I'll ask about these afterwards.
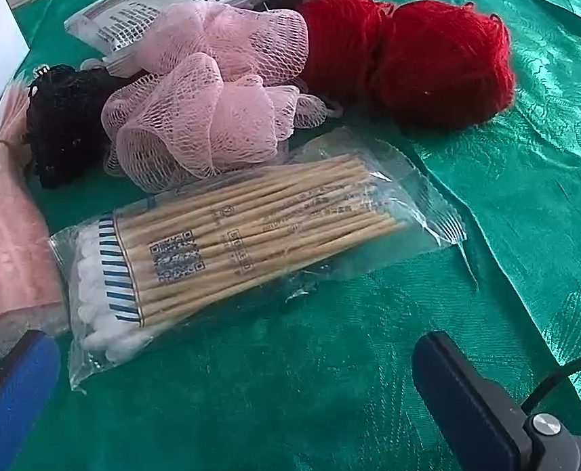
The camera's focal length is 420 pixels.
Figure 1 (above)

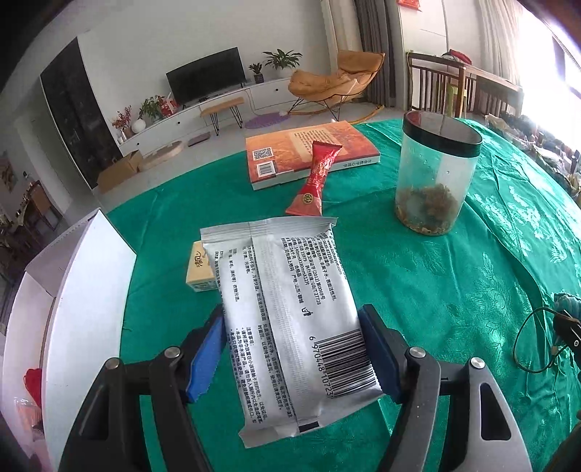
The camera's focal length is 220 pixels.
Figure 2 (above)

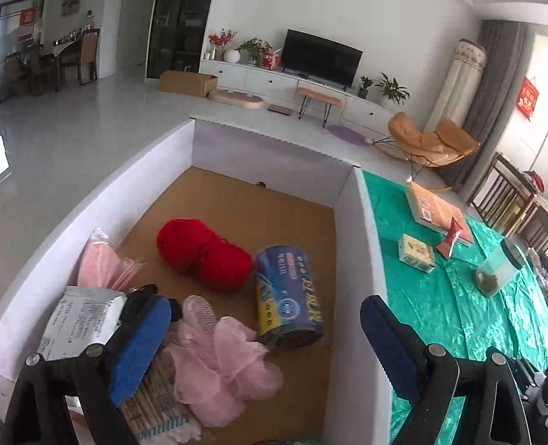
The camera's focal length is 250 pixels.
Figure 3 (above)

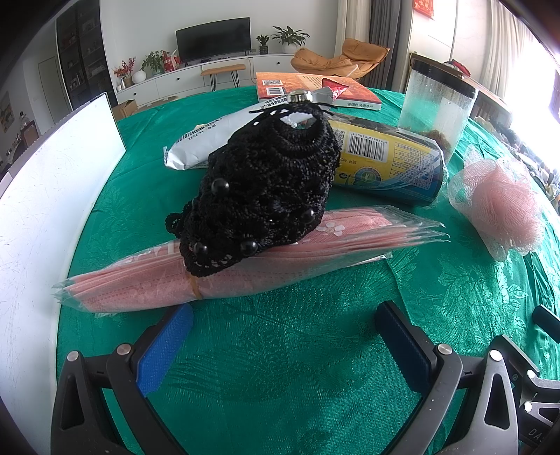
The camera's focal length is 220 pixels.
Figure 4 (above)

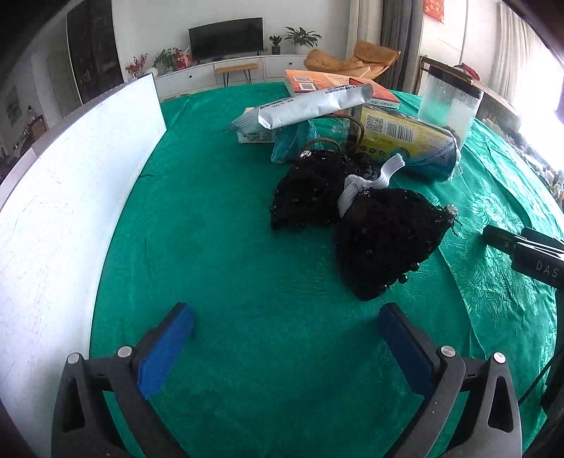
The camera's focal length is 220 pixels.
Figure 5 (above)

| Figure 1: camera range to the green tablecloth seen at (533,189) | 16 centimeters |
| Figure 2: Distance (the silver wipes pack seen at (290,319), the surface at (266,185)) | 25 centimeters |
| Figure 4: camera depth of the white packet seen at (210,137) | 11 centimeters |
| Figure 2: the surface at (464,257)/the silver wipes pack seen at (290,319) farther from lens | the surface at (464,257) |
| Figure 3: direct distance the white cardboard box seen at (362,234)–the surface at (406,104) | 298 centimeters |
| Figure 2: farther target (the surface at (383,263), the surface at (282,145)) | the surface at (282,145) |
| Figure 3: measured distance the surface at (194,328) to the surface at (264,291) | 9 centimeters |
